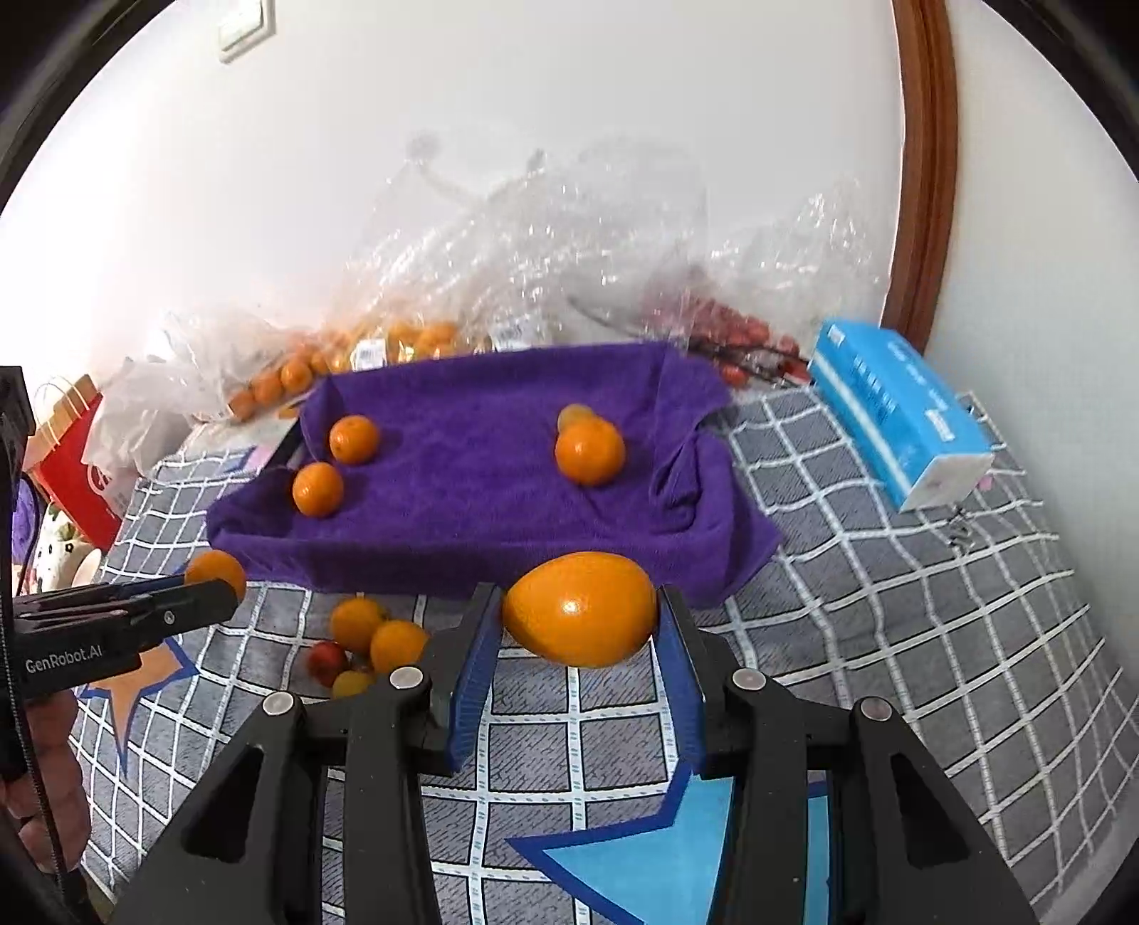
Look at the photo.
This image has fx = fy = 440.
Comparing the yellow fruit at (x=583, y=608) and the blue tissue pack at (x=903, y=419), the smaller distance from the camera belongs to the yellow fruit.
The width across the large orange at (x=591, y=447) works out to 4.2 centimeters.
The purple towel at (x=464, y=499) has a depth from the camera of 28.3 centimeters.
